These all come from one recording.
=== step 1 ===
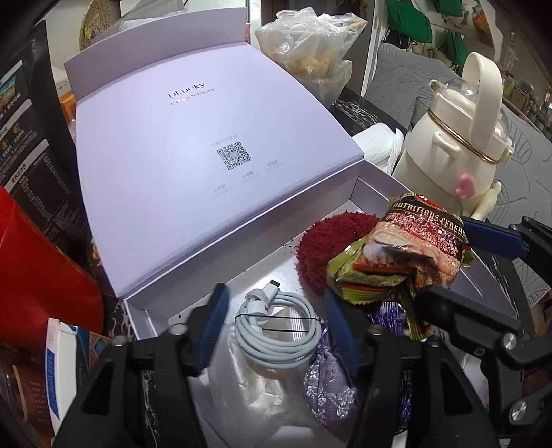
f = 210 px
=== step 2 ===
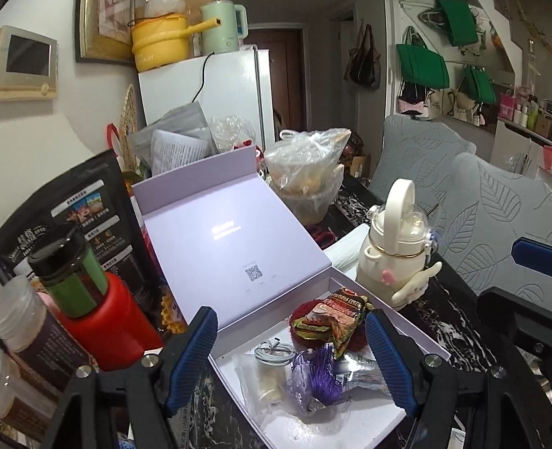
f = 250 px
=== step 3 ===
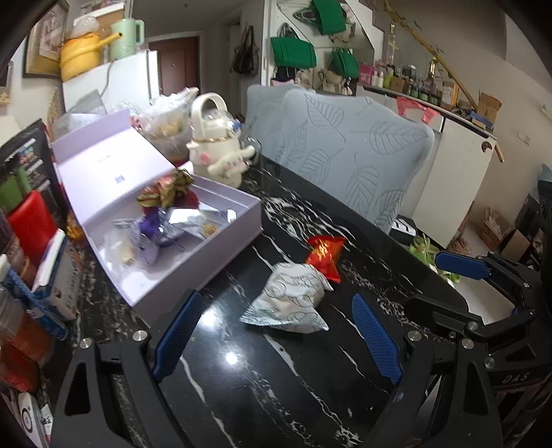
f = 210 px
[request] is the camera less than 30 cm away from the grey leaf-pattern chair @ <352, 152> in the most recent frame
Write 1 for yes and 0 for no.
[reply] 0
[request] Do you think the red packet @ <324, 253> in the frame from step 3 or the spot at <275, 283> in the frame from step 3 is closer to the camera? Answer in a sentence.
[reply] The spot at <275, 283> in the frame from step 3 is the nearer one.
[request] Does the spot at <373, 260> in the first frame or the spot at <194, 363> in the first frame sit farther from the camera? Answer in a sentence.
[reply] The spot at <373, 260> in the first frame, it's more distant.
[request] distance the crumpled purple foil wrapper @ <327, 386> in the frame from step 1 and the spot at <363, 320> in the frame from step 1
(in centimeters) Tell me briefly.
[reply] Around 4.4 cm.
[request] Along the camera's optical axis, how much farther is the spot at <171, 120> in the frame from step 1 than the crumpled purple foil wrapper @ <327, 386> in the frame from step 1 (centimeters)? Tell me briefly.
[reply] Just about 4.6 cm.
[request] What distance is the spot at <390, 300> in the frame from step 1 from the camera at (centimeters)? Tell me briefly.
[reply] Approximately 9.7 cm.
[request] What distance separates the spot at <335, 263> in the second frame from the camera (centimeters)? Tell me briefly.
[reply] 41.2 cm from the camera.
